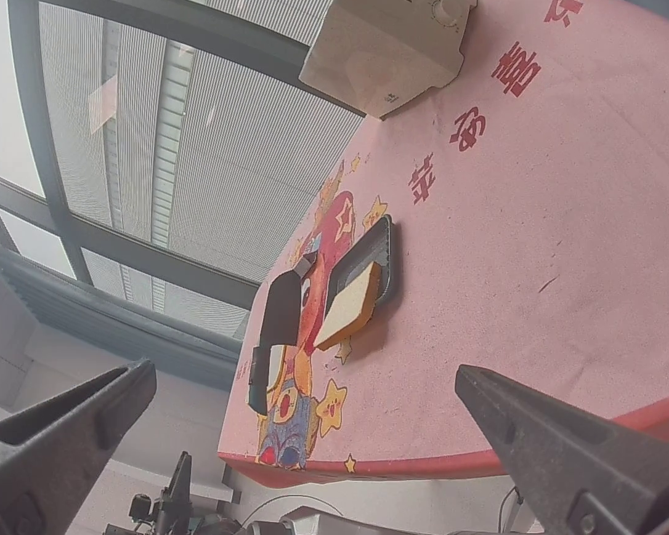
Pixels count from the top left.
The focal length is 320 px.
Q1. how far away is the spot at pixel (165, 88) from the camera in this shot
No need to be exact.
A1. Looking through the camera, the spot at pixel (165, 88) is about 0.90 meters away.

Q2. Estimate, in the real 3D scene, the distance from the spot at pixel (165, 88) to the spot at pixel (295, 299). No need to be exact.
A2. The real-world distance between the spot at pixel (165, 88) and the spot at pixel (295, 299) is approximately 0.90 meters.

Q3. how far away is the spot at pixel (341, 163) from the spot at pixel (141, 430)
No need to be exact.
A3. distance from the spot at pixel (141, 430) to the spot at pixel (341, 163) is roughly 3.93 meters

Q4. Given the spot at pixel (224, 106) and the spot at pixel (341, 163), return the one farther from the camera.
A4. When the spot at pixel (224, 106) and the spot at pixel (341, 163) are compared by camera distance, the farther is the spot at pixel (224, 106).

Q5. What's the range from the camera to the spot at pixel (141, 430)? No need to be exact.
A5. From the lens, the spot at pixel (141, 430) is about 3.14 meters away.

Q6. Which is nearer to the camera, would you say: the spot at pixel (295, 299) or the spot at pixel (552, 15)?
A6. Of the two, the spot at pixel (295, 299) and the spot at pixel (552, 15), the one nearest the camera is the spot at pixel (552, 15).

